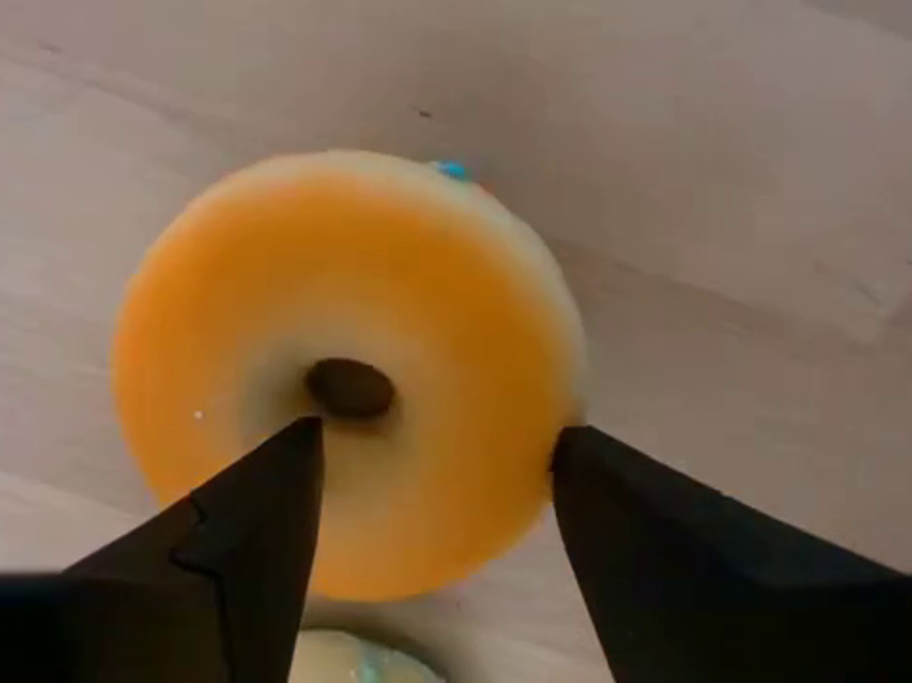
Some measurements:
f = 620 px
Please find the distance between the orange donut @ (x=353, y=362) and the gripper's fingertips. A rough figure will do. 0.02 m.
